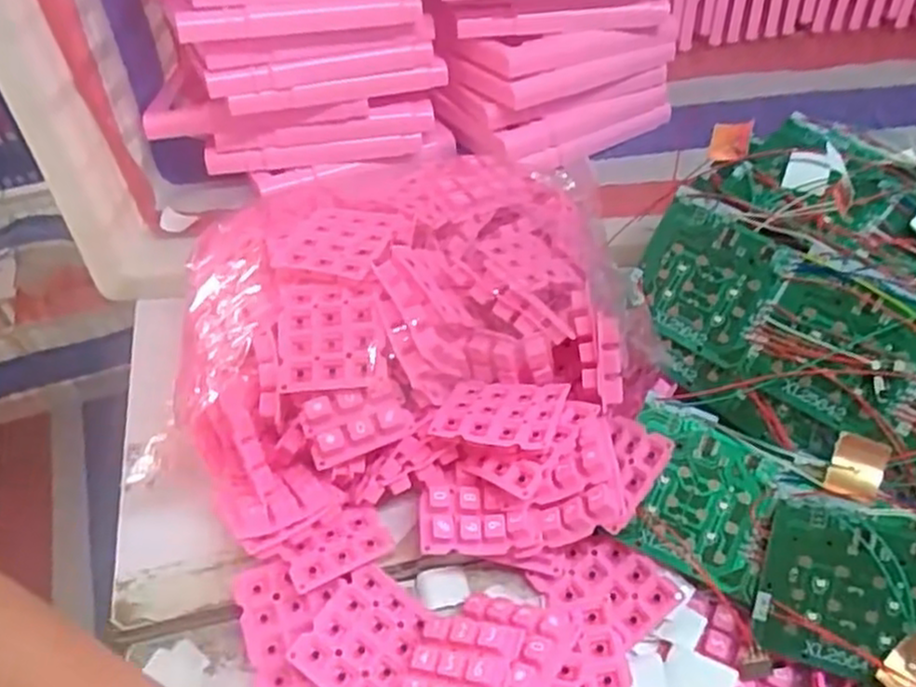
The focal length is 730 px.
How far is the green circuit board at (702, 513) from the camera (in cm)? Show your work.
Opposite edges: (652, 398), (749, 608)
Physical span ~ 11.1 cm
Span in the image = sqrt((749 - 652)**2 + (608 - 398)**2) = 231 px
Depth = focal length * physical span / span in the image = 730 * 11.1 / 231 = 35.1 cm
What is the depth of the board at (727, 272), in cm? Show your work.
Opposite edges: (645, 248), (767, 315)
Physical span ~ 7.3 cm
Span in the image = sqrt((767 - 645)**2 + (315 - 248)**2) = 139 px
Depth = focal length * physical span / span in the image = 730 * 7.3 / 139 = 38.3 cm
